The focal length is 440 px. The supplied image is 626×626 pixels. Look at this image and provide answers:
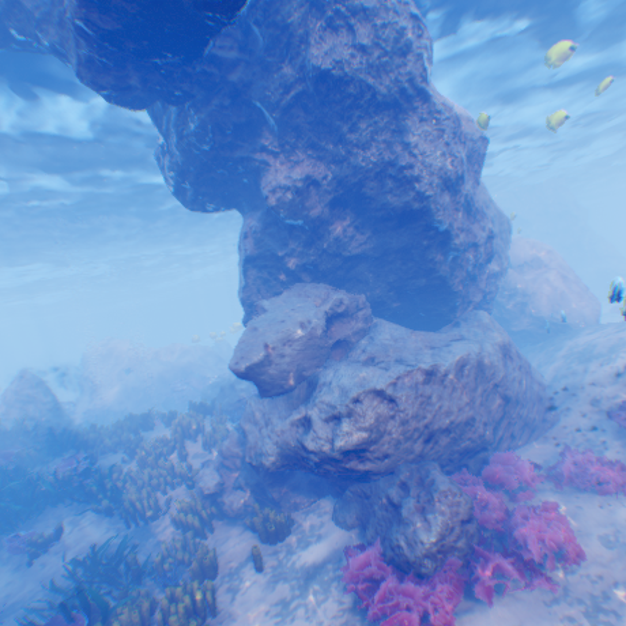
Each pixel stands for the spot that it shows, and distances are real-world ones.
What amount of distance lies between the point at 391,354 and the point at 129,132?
13.5m

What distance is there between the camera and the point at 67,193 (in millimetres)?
22022

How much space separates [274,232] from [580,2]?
41.4ft

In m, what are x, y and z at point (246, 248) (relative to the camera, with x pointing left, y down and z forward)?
(1.80, -1.78, 12.15)

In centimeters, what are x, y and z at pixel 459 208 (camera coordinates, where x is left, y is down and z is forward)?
(-371, -262, 1084)

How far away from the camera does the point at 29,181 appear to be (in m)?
19.7

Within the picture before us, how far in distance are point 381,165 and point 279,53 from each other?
3.16 metres

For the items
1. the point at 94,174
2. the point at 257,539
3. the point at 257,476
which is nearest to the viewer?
the point at 257,539

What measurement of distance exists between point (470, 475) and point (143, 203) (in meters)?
23.4

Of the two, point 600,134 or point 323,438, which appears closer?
point 323,438

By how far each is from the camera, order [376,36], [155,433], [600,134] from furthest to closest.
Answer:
1. [600,134]
2. [155,433]
3. [376,36]

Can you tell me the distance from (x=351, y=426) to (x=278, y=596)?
327 centimetres

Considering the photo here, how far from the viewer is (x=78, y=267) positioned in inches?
1622

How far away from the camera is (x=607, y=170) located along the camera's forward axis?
152ft

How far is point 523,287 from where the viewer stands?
1907 cm

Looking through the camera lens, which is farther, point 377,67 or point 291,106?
point 291,106

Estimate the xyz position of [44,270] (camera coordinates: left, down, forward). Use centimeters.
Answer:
(2346, -375, 3934)

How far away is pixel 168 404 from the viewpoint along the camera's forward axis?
25420 millimetres

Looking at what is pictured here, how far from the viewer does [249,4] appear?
342 inches

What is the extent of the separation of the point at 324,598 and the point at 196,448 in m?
7.53

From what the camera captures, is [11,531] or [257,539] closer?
[257,539]

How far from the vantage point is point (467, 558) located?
7414mm

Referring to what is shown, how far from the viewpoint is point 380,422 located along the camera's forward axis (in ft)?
27.5
